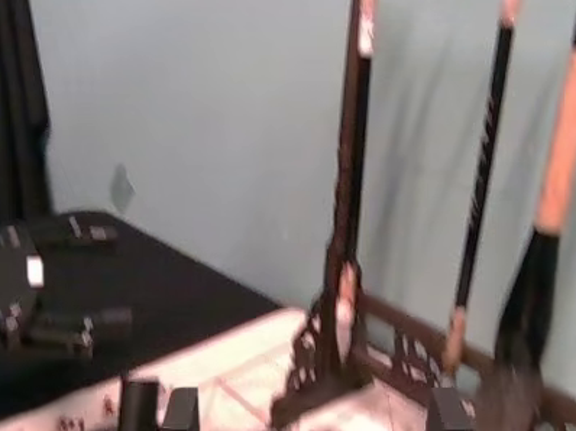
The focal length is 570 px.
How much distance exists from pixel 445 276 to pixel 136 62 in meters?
0.478

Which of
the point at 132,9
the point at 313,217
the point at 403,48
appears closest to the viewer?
the point at 403,48

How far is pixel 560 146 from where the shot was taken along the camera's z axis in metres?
0.264

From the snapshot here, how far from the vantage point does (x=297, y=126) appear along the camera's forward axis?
1.824 feet

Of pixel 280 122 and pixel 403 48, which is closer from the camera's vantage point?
pixel 403 48

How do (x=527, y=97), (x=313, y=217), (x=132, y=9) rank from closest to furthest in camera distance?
(x=527, y=97) → (x=313, y=217) → (x=132, y=9)

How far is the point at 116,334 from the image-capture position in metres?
0.348

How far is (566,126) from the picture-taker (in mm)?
259

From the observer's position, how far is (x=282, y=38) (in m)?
0.550

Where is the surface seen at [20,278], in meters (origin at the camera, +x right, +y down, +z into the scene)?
(-0.164, 0.039, 0.347)

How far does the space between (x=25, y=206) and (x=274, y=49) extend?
1.893ft

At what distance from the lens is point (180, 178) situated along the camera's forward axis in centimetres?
71.0

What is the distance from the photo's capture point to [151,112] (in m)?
0.729

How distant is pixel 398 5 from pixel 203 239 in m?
0.365

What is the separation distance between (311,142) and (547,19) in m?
0.232

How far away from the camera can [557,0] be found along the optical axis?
0.379 m

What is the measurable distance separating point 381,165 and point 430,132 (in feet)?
0.192

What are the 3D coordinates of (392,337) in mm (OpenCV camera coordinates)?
(87, 101, 467)

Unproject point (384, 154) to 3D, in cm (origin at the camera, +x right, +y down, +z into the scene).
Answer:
(8.5, -5.4, 50.5)

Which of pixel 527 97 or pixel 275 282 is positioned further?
pixel 275 282

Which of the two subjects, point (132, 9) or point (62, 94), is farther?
point (62, 94)

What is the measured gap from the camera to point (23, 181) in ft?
3.015

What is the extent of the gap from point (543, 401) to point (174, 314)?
0.358m
